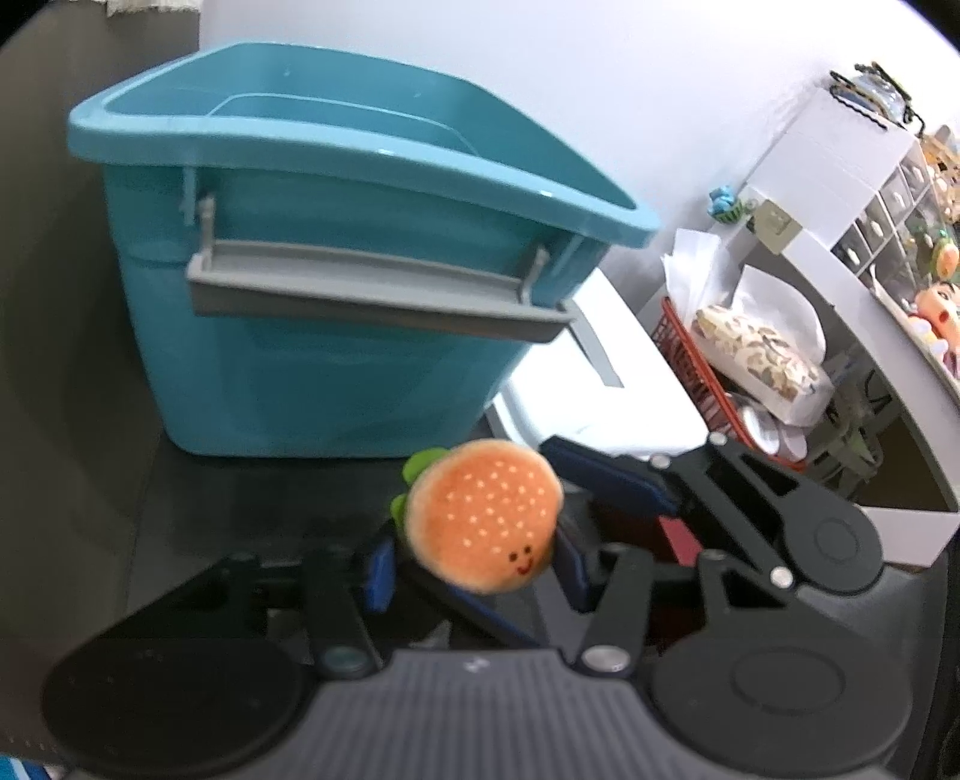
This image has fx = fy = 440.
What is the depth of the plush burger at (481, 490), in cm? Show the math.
Real size: about 3.9 cm
Opposite edges: (456, 585), (495, 439)
Size in pixels = sqrt((495 - 456)^2 + (585 - 439)^2) = 151 px
Depth = focal length * real size / size in pixels = 440 * 3.9 / 151 = 11.4 cm
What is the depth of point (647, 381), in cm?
29.7
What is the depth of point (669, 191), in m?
0.38
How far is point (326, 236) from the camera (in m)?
0.09
